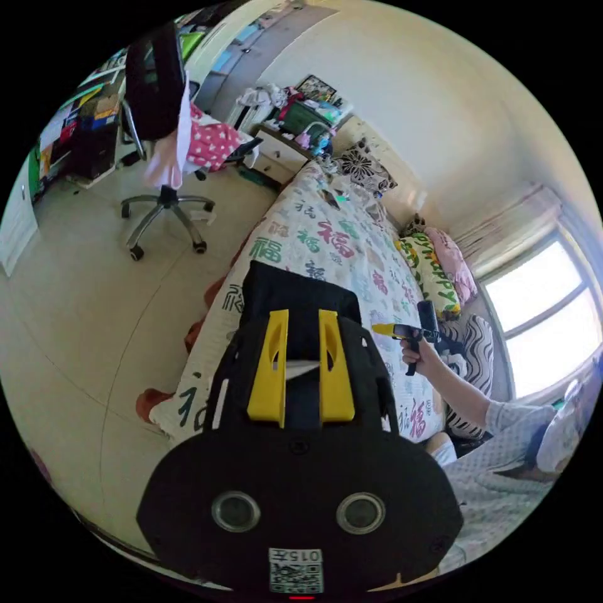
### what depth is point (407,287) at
The camera is 42.2in from point (407,287).

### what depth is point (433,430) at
The camera is 24.8in from point (433,430).

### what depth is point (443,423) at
The camera is 28.5in from point (443,423).

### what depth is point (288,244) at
The camera is 20.6in from point (288,244).

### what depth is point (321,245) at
The camera is 24.8in from point (321,245).

